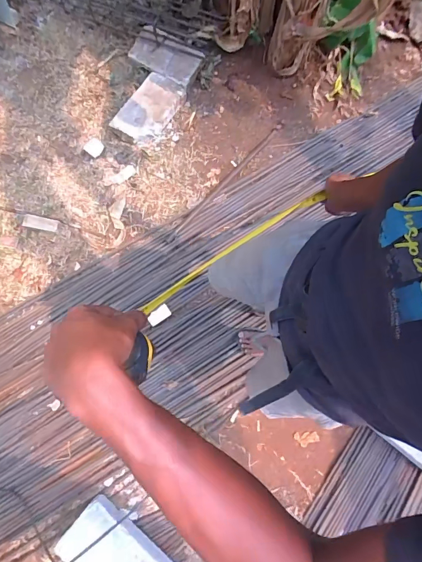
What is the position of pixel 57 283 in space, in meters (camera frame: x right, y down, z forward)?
(-0.686, 0.011, 1.605)

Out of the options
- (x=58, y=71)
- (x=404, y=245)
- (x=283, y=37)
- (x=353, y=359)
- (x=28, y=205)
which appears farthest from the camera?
(x=58, y=71)

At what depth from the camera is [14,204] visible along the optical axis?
1732mm

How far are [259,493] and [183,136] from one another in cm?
175.4

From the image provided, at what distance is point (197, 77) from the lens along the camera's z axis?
1.815 meters

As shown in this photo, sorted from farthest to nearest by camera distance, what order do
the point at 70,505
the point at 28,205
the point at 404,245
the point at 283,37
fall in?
1. the point at 28,205
2. the point at 283,37
3. the point at 70,505
4. the point at 404,245

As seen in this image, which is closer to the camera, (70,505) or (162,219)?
(70,505)

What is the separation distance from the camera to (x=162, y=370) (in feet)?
4.964

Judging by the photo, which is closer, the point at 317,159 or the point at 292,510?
the point at 292,510

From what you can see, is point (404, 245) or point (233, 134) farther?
point (233, 134)

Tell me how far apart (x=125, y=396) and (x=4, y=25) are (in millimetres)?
2482

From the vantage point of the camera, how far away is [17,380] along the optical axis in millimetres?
1491

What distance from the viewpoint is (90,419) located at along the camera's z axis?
29.3 centimetres

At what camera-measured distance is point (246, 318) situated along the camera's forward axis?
156.7cm

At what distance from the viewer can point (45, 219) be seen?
1.669 meters

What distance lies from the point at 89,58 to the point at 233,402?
1931 mm

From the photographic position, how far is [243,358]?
1542 mm

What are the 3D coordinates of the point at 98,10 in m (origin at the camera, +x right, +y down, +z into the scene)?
(-0.594, -1.429, 1.901)

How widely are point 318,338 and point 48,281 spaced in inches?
56.60

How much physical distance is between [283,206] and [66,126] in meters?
1.175

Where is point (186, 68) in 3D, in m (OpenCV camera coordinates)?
(-0.121, -1.065, 1.798)

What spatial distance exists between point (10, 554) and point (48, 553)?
0.491 feet

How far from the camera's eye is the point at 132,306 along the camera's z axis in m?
1.578
